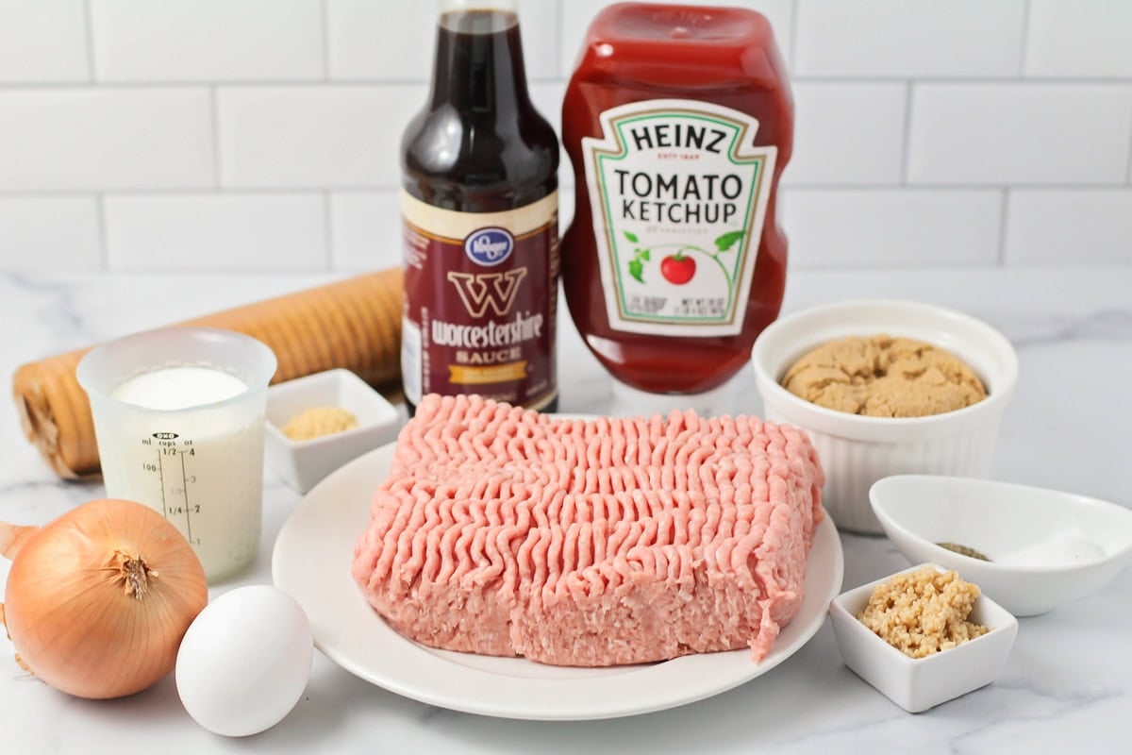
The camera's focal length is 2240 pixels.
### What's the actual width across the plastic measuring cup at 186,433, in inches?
2.5 inches

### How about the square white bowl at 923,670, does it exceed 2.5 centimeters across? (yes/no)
yes

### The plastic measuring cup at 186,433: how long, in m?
0.094 meters

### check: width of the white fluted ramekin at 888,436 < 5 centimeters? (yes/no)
no

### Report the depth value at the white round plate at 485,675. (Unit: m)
0.757 meters

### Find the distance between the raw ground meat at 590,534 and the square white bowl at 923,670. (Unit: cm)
12.1 centimeters

